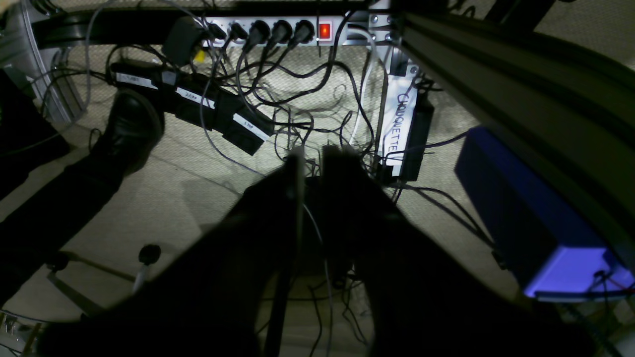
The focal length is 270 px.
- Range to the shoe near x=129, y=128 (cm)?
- About 68.8 centimeters from the camera.
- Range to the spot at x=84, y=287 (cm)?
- About 122.0 centimeters from the camera.
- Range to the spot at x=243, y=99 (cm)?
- About 60.7 centimeters from the camera.
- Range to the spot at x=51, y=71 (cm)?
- About 58.1 centimeters from the camera.
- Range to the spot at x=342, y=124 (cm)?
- About 66.7 centimeters from the camera.
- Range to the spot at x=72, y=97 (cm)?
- About 64.9 centimeters from the camera.
